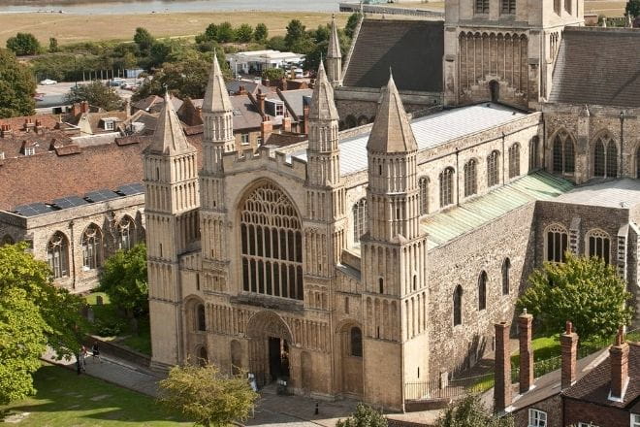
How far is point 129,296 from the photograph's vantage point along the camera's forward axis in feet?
208

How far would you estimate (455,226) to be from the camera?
5897cm

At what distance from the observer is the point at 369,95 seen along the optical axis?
77.6m

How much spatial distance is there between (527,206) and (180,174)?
1843 cm

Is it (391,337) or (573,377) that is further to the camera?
(391,337)

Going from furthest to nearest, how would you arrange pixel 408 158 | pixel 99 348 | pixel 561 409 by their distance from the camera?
pixel 99 348 → pixel 408 158 → pixel 561 409

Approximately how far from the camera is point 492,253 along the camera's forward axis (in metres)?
59.8

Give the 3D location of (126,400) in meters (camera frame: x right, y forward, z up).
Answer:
(-8.93, 55.50, -8.61)

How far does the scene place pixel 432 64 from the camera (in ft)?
249

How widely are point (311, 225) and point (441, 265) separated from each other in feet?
21.2

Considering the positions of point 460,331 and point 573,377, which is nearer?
point 573,377

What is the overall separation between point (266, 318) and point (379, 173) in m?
10.1

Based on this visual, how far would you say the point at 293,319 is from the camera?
55125 millimetres

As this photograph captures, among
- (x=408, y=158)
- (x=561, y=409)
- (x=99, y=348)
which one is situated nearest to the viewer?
(x=561, y=409)

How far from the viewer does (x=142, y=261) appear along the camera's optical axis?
211 ft

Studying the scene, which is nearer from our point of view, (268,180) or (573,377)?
(573,377)

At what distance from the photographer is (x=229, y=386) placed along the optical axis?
162 feet

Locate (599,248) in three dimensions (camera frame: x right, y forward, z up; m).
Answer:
(14.39, 61.88, -1.82)

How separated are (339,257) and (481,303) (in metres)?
9.35

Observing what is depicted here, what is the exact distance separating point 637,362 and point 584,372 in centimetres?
293

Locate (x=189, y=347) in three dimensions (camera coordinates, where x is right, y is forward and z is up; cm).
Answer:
(-643, 5928, -662)

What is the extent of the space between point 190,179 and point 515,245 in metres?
17.1

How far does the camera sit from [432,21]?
7706cm
